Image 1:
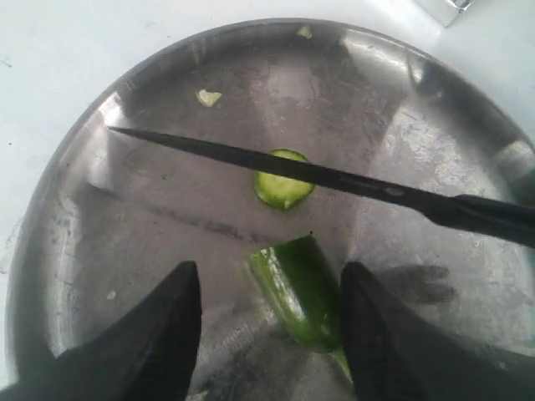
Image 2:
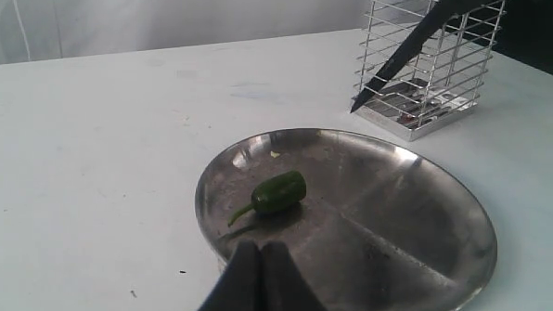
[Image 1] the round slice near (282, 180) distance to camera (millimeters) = 184
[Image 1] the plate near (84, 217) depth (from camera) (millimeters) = 168
